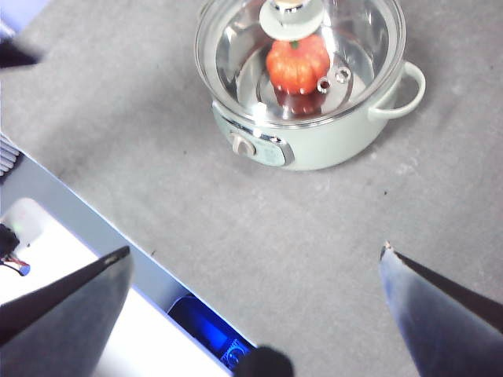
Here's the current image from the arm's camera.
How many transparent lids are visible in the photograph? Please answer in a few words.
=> One transparent lid
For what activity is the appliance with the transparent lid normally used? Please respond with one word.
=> Cooking
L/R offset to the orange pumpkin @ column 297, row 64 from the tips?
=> Right 2.0 inches
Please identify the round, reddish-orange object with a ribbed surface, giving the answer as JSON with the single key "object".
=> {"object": "pumpkin"}
